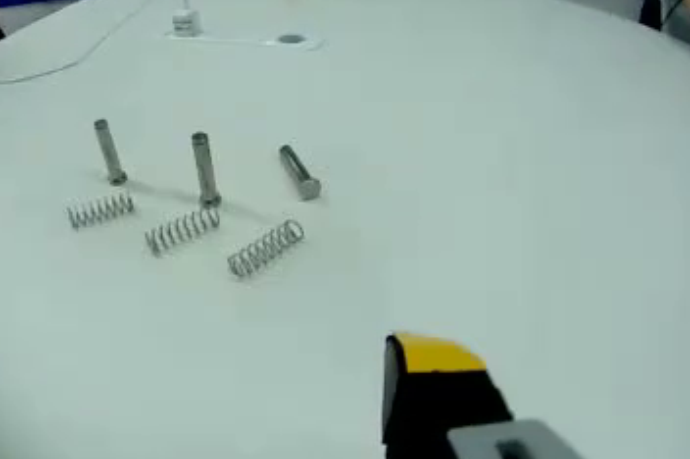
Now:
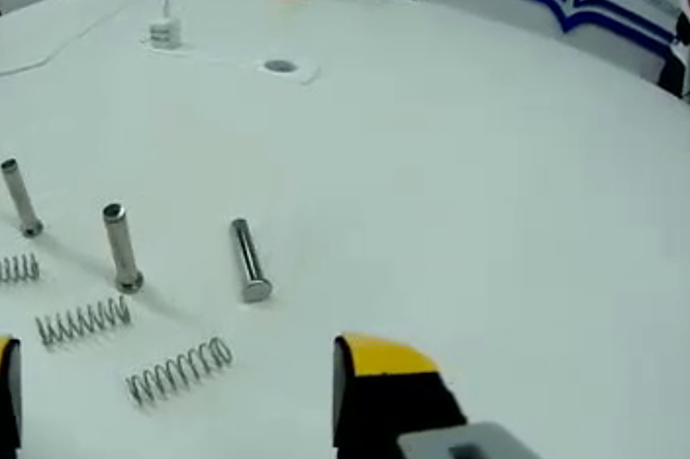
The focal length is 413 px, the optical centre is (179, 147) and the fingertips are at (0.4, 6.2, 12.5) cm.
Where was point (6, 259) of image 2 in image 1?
[105, 199]
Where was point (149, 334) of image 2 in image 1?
[234, 231]
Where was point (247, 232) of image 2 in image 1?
[293, 153]
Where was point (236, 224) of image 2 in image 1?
[283, 150]
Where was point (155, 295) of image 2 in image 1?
[231, 206]
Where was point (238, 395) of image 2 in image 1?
[311, 268]
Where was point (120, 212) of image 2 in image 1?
[205, 138]
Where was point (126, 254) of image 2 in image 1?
[209, 175]
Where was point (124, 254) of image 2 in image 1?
[207, 175]
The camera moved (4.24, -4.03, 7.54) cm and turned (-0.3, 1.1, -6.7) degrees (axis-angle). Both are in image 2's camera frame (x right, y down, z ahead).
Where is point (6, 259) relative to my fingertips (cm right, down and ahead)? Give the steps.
In image 1: (105, 199)
Lens distortion: too large to triangulate
Depth by eye ~ 24.4 cm
Right of the camera ~ -11.2 cm
Down from the camera ~ 7.3 cm
From the fingertips = (right, down, depth) - fingertips = (-11.2, 7.3, 24.4) - (0.4, 6.2, 12.5) = (-11.6, 1.1, 11.9) cm
Would the fingertips close on that exact spot? no
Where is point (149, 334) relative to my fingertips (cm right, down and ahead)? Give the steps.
In image 1: (234, 231)
Lens distortion: too large to triangulate
Depth by eye ~ 20.4 cm
Right of the camera ~ -1.6 cm
Down from the camera ~ 10.0 cm
From the fingertips = (right, down, depth) - fingertips = (-1.6, 10.0, 20.4) - (0.4, 6.2, 12.5) = (-2.0, 3.8, 7.9) cm
Would the fingertips close on that exact spot? no
